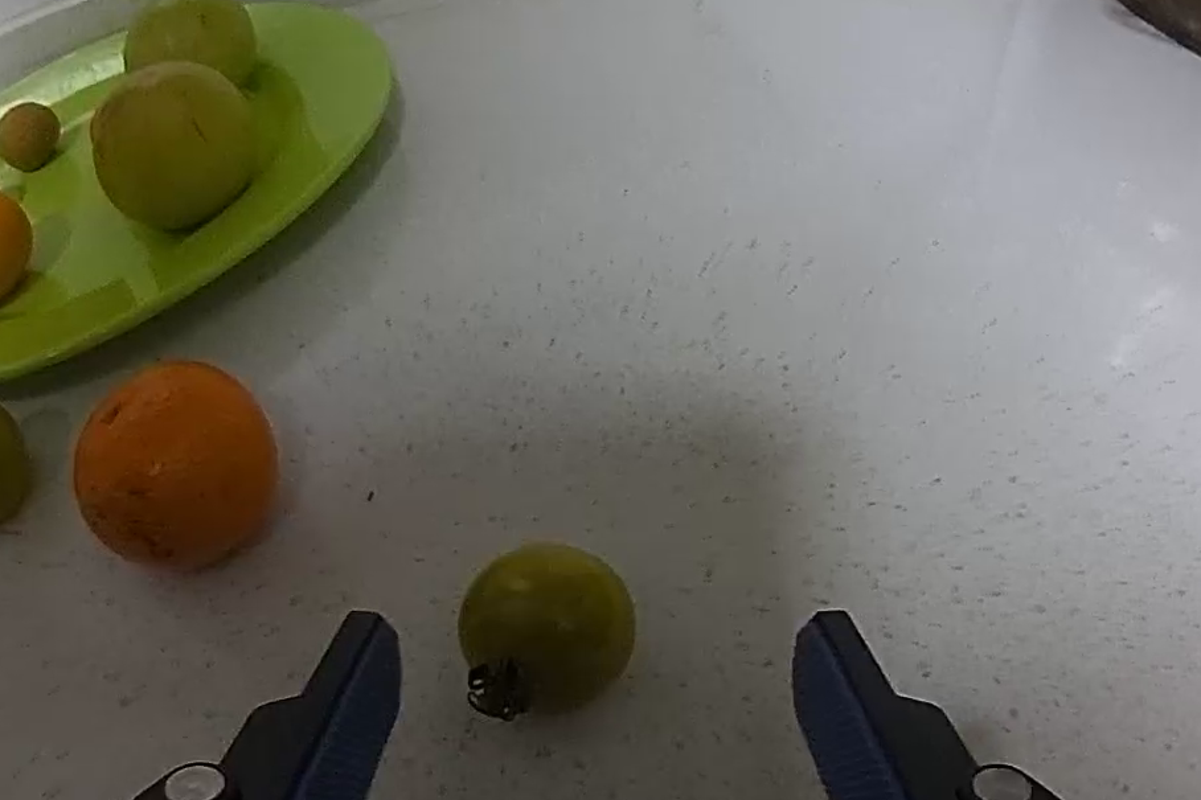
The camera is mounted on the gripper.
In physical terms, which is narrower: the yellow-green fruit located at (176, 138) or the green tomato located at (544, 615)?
the green tomato

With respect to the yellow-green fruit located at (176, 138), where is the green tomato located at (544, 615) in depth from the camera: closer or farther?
closer

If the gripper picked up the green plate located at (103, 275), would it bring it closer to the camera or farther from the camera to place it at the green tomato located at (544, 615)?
closer

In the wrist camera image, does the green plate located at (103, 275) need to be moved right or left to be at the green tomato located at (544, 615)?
right

